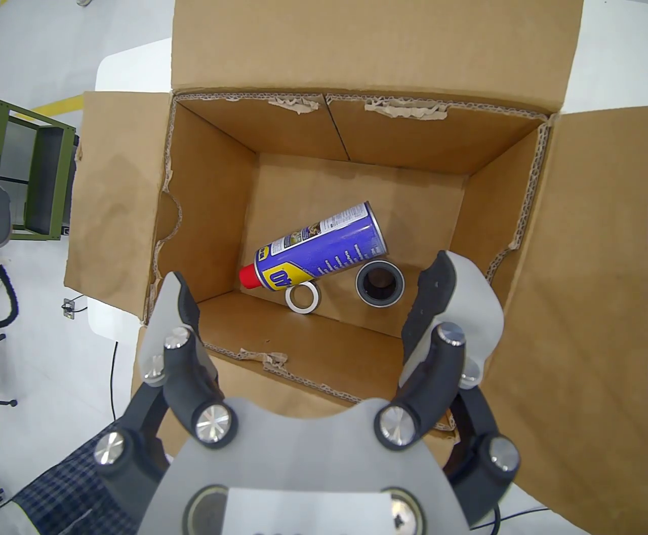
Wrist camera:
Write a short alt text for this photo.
A robot gripper hovers over a cardboard box holding a spray can and two rolls.
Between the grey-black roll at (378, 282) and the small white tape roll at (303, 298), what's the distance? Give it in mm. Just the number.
120
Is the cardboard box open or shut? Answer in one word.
Open
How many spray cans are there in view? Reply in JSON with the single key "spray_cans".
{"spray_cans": 1}
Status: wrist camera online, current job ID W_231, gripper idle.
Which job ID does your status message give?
Job ID W_231
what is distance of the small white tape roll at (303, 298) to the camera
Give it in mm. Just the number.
356
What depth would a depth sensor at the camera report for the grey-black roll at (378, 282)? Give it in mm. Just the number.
283
